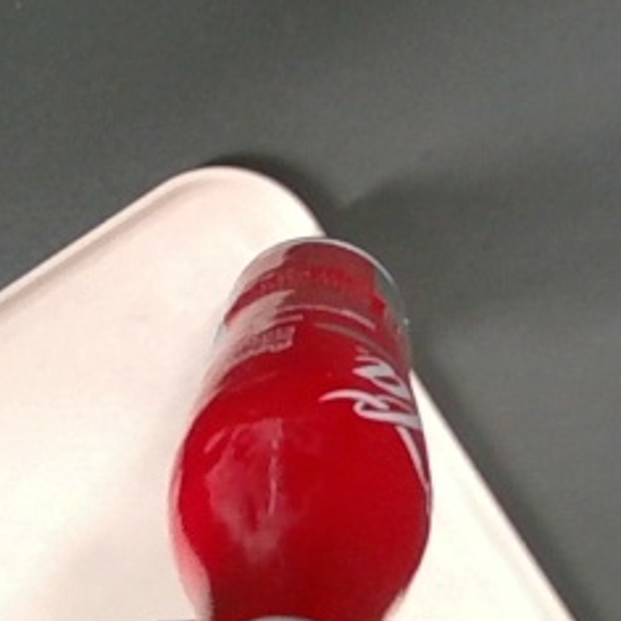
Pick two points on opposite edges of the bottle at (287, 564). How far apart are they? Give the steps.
Actual size ≈ 4.0 cm
Endpoints: (177, 564), (419, 564)
Size in pixels = 419 - 177 = 242 px
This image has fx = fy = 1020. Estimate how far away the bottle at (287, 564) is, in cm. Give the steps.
Distance = focal length × actual size / size in pixels = 1020 × 4.0 / 242 = 16.9 cm
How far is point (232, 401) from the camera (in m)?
0.185
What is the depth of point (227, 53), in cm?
31.2
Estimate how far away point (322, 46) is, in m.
0.311
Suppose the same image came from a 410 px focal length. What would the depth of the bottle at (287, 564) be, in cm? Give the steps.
Distance = focal length × actual size / size in pixels = 410 × 4.0 / 242 = 6.8 cm
